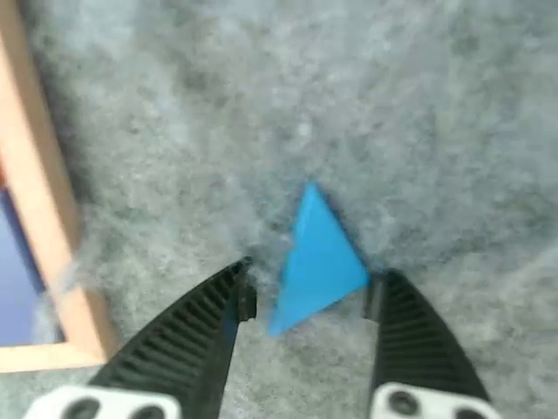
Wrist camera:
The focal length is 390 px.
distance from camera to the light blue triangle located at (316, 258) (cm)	11
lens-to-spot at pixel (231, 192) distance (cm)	11
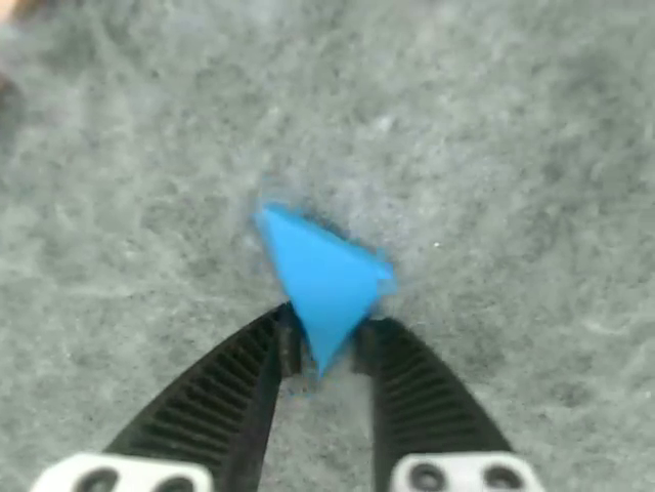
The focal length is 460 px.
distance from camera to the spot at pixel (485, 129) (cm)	10
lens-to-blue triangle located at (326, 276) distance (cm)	10
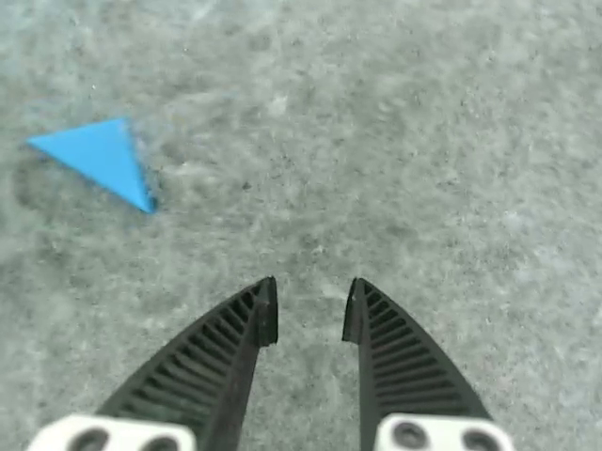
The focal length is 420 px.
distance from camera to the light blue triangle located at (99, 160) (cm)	15
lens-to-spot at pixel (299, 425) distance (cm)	16
